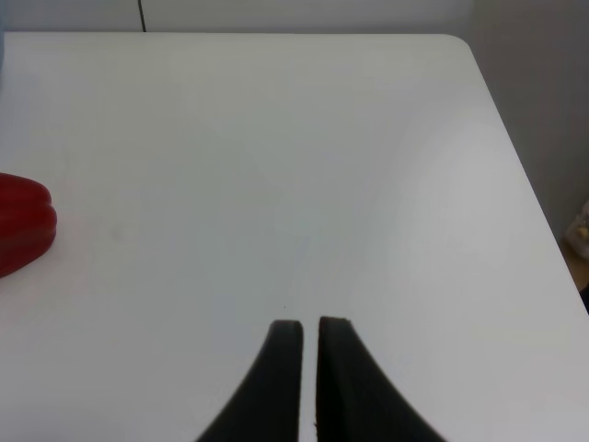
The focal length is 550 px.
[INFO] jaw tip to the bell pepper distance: 37.9 centimeters
